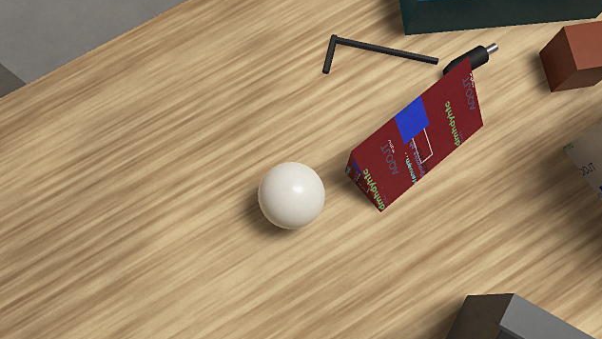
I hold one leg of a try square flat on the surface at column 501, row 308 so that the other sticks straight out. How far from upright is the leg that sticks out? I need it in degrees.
around 89 degrees
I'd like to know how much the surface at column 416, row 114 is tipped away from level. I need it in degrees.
around 49 degrees
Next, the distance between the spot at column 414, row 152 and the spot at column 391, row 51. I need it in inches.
around 3.0 inches
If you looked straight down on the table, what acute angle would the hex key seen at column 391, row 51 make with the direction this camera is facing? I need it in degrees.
around 75 degrees
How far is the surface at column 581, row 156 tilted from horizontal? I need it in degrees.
around 90 degrees
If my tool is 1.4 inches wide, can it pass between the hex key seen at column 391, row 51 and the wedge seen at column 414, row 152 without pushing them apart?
nope
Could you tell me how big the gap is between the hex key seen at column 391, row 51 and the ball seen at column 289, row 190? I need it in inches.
around 2.8 inches
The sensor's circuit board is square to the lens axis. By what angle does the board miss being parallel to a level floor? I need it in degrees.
around 17 degrees
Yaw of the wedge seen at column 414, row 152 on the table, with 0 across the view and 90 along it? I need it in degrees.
around 40 degrees
